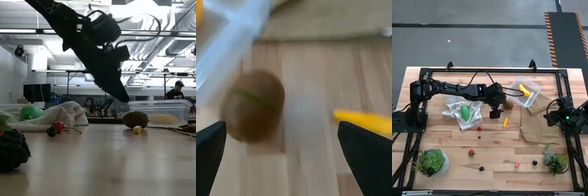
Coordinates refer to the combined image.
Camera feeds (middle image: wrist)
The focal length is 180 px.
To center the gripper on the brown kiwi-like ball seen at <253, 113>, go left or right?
Left.
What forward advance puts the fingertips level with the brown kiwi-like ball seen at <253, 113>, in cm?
3.1cm.
